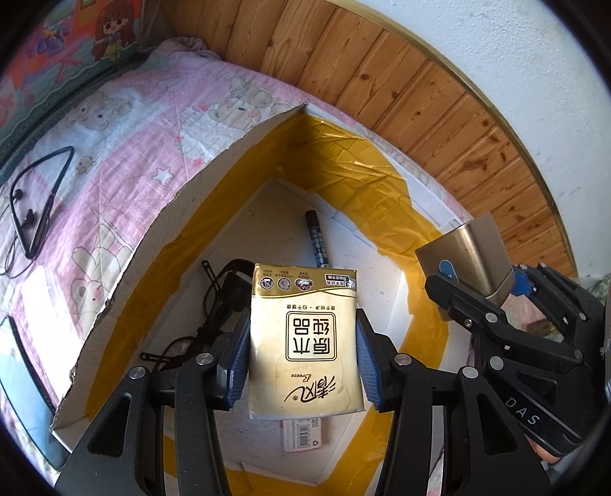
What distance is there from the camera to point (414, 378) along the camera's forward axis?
64 millimetres

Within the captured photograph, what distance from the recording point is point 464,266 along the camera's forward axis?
10.5cm

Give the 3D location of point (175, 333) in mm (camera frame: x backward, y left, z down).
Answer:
(-181, 113, 72)

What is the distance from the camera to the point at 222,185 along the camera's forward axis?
159 mm

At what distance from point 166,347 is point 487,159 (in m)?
0.613

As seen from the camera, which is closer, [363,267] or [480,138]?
[363,267]

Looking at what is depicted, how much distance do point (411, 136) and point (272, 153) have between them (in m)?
0.345

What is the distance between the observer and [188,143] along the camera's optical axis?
0.261m

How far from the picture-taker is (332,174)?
0.240m

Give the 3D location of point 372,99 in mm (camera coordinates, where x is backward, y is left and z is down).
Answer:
(-369, -134, -295)

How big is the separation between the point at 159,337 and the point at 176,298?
0.039m

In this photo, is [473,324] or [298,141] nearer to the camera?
[473,324]

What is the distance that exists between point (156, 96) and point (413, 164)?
0.508 metres

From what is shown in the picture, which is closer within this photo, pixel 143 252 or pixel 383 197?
pixel 143 252

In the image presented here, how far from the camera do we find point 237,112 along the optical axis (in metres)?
0.314

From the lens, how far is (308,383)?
8.9 centimetres

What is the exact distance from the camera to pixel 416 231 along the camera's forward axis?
0.244 metres
